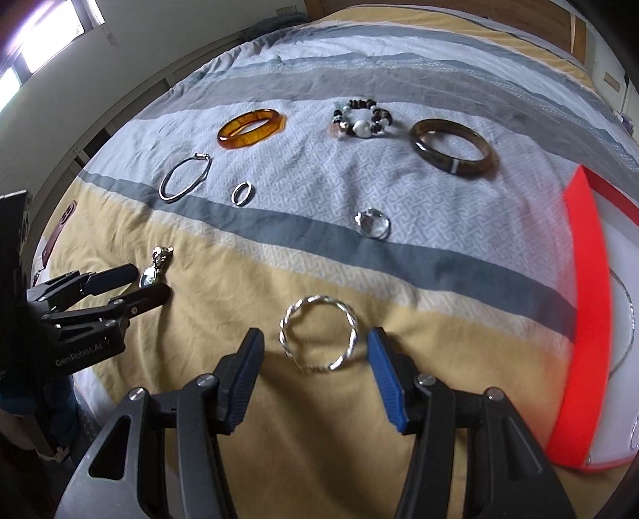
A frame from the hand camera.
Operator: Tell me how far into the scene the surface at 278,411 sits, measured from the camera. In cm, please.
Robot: 10.1 cm from the camera.
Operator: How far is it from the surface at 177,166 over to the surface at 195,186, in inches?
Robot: Best guess: 2.8 in.
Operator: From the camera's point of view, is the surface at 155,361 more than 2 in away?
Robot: yes
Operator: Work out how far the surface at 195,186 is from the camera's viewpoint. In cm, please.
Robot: It's about 20.7 cm away.
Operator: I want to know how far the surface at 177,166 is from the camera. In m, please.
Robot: 0.239 m or so.
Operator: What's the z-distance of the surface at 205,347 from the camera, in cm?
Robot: Close to 12.4 cm.
